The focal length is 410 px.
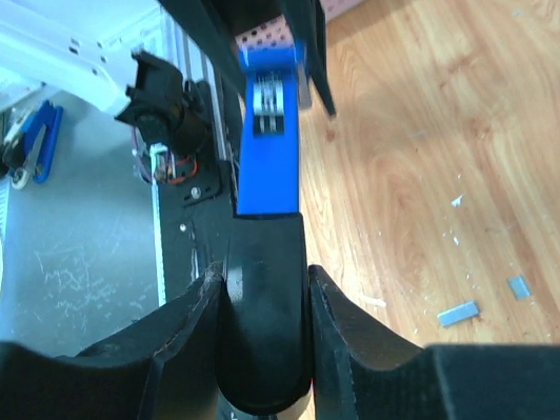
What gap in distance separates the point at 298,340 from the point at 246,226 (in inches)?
1.81

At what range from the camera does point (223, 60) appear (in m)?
0.240

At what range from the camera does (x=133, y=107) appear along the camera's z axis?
47.3 cm

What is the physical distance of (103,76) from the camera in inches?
17.55

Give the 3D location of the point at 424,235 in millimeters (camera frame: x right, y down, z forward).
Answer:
(153, 27, 429)

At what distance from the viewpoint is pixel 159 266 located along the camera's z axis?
56.3 centimetres

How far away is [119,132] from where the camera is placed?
0.692m

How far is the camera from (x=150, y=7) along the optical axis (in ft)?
2.453

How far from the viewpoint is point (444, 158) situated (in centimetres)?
44.6

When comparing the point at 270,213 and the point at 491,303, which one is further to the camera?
the point at 491,303

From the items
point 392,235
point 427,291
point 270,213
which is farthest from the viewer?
point 392,235

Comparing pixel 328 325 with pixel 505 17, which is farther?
pixel 505 17

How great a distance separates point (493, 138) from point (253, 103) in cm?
34.4

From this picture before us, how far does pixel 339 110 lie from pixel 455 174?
0.168m

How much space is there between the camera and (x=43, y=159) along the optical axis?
0.742 metres

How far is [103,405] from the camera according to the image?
50mm

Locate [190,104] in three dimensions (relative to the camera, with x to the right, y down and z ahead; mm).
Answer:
(-121, -142, 558)

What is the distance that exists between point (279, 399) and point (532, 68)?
474mm

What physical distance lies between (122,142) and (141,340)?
659 mm

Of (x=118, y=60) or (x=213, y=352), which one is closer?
(x=213, y=352)

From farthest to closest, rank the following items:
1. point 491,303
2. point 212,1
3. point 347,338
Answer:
point 491,303 > point 212,1 > point 347,338

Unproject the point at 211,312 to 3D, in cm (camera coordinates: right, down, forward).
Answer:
(-1.8, 2.7, 10.9)

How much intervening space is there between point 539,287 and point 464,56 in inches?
10.73
